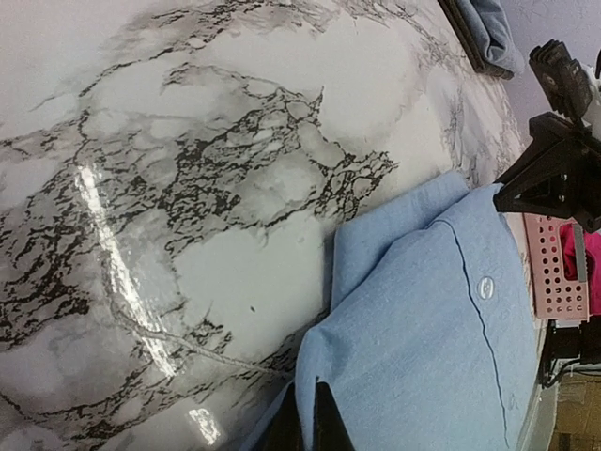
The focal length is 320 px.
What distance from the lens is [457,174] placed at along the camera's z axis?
0.19 meters

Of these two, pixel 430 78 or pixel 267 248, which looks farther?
pixel 430 78

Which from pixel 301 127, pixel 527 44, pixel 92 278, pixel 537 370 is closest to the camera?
pixel 92 278

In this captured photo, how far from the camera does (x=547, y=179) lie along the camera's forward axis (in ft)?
0.68

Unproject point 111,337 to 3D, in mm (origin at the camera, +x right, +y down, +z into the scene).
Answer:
(-49, 27, 67)

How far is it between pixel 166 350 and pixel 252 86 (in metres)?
0.09

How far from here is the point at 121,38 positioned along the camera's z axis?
77 millimetres

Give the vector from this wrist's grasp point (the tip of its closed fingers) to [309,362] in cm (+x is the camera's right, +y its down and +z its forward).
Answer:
(0.0, -1.1, 0.3)

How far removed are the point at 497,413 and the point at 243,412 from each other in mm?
209

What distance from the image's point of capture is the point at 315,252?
0.379ft

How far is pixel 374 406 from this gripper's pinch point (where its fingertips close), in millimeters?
33

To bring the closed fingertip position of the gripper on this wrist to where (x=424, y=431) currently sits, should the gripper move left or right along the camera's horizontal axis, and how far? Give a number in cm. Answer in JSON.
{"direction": "right", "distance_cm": 5.7}

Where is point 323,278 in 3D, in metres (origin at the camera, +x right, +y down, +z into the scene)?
(0.006, 0.017, 0.116)

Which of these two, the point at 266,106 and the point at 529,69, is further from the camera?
the point at 529,69

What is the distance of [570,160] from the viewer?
0.17 m

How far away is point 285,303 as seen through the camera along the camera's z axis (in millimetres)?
103

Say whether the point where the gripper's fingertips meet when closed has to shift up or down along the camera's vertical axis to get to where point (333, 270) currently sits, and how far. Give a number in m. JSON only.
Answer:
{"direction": "up", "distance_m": 0.039}

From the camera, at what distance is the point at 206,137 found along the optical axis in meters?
0.09

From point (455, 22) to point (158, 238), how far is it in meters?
0.45

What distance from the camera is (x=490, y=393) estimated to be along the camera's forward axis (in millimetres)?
177

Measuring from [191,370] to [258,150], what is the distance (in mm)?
73

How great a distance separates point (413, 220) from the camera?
151mm

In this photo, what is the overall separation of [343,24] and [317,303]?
0.15m

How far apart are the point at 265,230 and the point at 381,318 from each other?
56mm

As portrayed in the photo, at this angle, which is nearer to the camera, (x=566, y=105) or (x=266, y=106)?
(x=266, y=106)

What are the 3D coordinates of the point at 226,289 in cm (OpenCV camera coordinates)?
(-2.4, 1.7, 9.0)

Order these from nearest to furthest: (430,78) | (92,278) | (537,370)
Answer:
1. (92,278)
2. (430,78)
3. (537,370)
